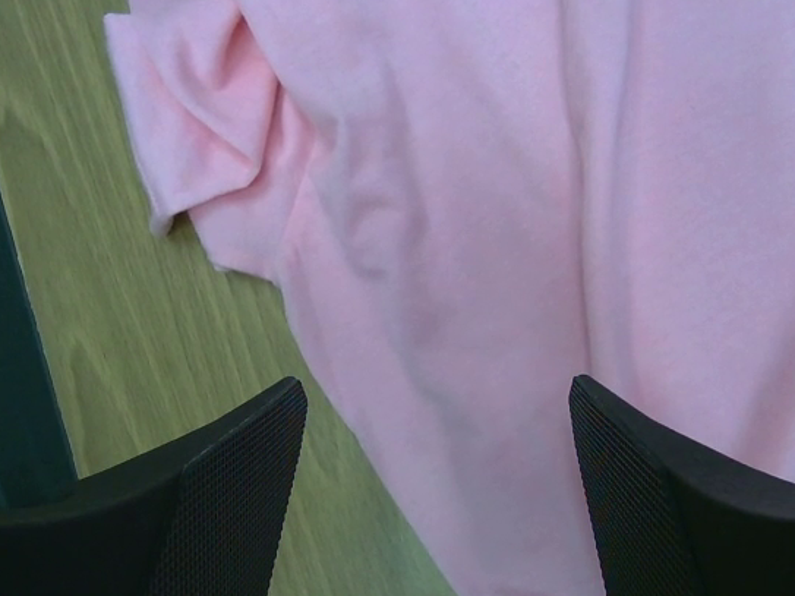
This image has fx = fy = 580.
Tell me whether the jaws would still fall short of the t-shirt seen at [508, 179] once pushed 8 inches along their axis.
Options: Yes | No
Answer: No
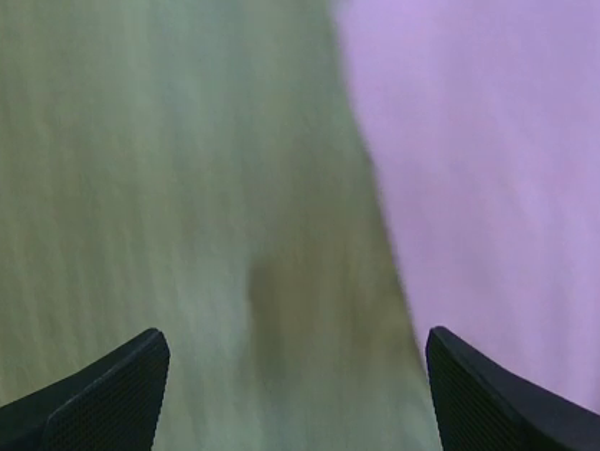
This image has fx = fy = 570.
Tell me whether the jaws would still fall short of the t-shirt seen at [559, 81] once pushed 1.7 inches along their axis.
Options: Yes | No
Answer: Yes
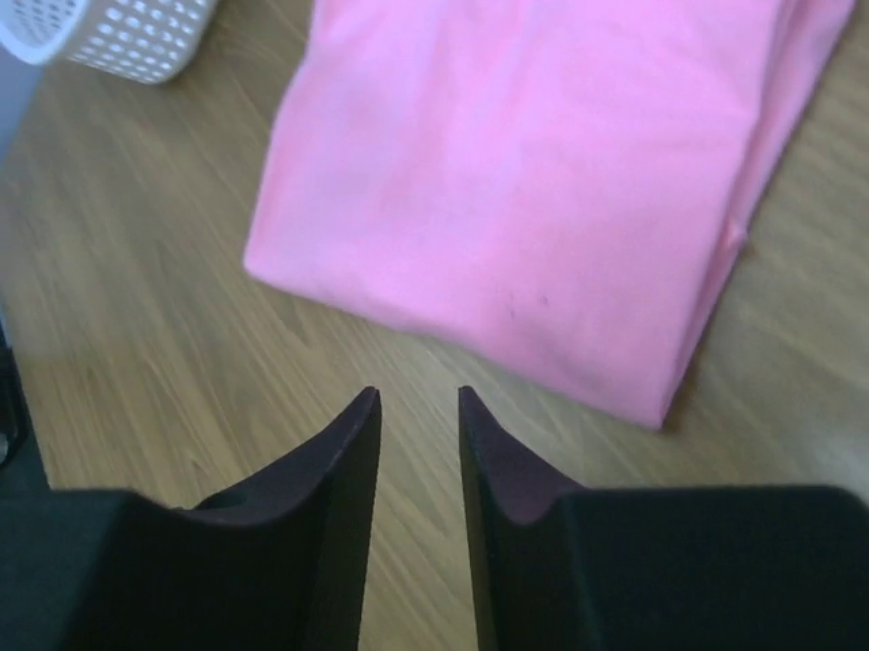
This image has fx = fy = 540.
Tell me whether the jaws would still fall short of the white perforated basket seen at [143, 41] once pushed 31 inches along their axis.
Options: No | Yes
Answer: No
